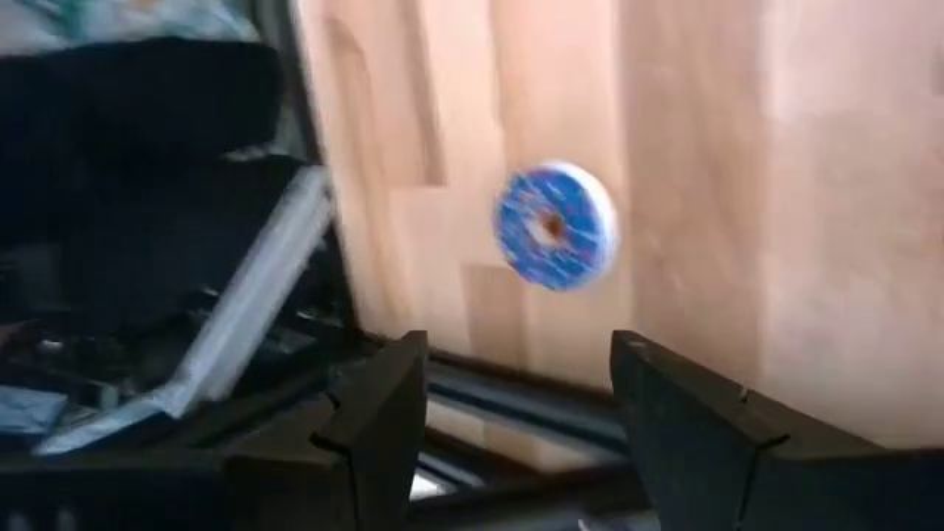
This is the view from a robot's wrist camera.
**Question:** Would a 3 centimeters slot accommodate the blue-iced sprinkled donut widthwise? Format: JSON
**Answer:** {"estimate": false}

